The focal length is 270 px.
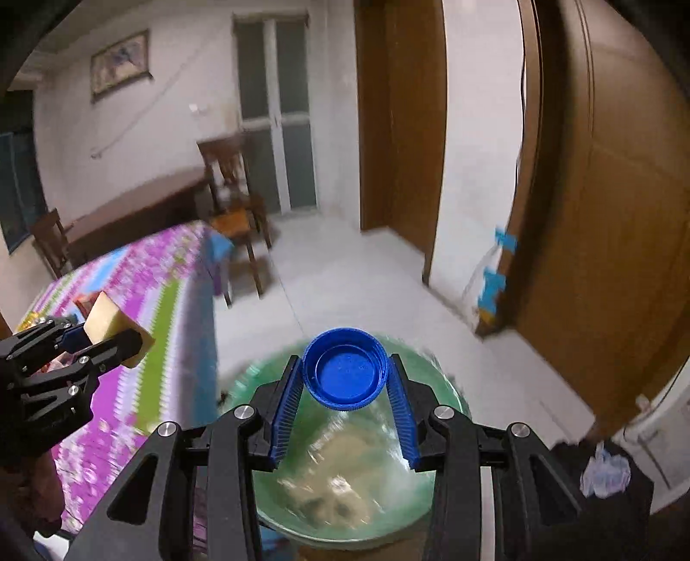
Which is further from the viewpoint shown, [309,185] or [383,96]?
[309,185]

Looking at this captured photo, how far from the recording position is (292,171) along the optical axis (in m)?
2.292

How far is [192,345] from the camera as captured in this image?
341 millimetres

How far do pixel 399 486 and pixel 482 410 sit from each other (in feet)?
2.901

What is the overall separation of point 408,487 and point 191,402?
282 millimetres

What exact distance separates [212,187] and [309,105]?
1.141 m

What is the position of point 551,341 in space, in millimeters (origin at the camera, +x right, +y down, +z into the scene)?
(1026, 235, 1002)

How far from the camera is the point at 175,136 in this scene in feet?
5.127

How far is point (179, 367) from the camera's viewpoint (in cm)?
27.7

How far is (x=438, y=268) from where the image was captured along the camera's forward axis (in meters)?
1.416

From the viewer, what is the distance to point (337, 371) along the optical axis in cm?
12.5

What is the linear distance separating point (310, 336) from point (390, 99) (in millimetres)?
1736

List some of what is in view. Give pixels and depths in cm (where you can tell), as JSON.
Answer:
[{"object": "blue bottle cap", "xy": [345, 373], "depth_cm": 12.5}, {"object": "green basin", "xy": [345, 475]}, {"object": "sponge", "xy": [106, 319]}]

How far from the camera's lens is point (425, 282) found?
158.4cm

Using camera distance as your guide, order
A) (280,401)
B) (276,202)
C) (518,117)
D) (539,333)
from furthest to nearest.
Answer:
(276,202), (539,333), (518,117), (280,401)

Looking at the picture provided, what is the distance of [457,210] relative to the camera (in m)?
1.151

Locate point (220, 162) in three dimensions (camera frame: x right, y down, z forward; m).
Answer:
(-1.031, -1.096, 1.828)

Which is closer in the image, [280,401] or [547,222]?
[280,401]
